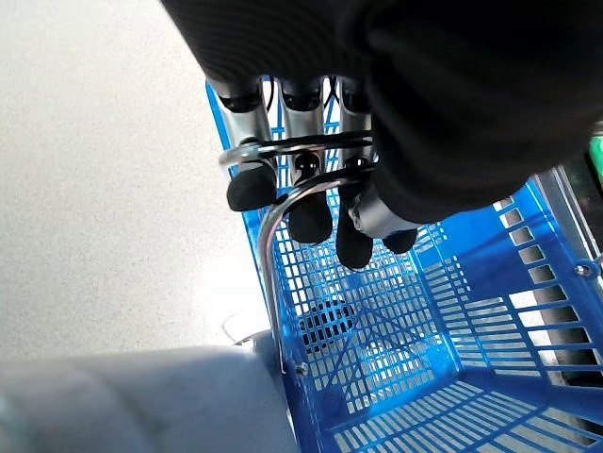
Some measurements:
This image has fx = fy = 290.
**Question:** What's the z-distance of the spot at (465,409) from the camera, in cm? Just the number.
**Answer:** 34.0

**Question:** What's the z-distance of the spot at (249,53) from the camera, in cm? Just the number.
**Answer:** 7.1

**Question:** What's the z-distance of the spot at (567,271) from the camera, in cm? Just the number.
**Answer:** 25.7

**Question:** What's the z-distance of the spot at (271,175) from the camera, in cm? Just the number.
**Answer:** 12.8

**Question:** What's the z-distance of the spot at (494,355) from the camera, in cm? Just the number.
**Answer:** 36.8

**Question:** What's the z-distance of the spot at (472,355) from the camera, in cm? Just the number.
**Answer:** 40.8

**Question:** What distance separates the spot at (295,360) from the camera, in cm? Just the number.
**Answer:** 23.5

